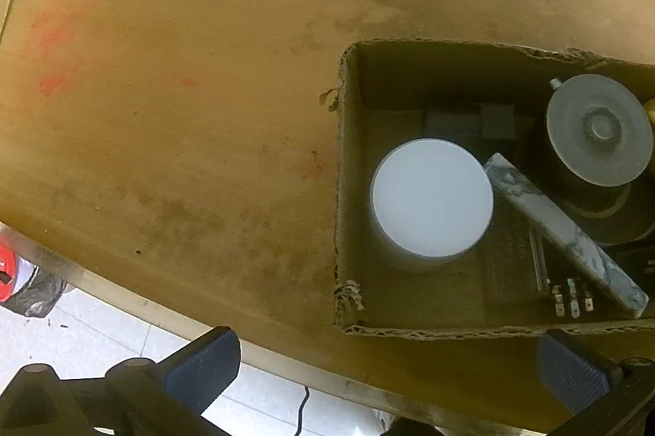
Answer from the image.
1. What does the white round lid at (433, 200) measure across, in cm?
Best guess: 5 cm.
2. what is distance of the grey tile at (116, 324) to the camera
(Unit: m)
Roughly 0.94 m from the viewpoint.
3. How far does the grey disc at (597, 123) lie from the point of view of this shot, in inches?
Looks like 8 in.
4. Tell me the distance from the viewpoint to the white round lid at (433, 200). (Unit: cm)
Estimated at 20 cm.
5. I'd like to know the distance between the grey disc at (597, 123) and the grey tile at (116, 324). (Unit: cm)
About 108 cm, straight-line.
